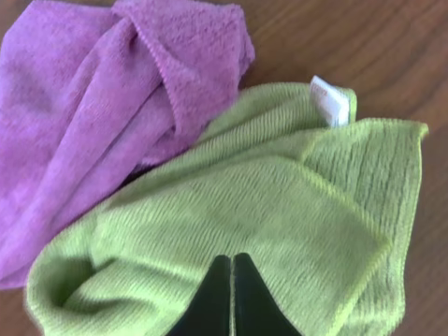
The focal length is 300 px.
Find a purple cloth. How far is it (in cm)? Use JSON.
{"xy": [120, 74], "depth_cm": 15.1}
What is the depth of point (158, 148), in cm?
17.8
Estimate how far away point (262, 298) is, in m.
0.065
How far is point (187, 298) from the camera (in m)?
0.145
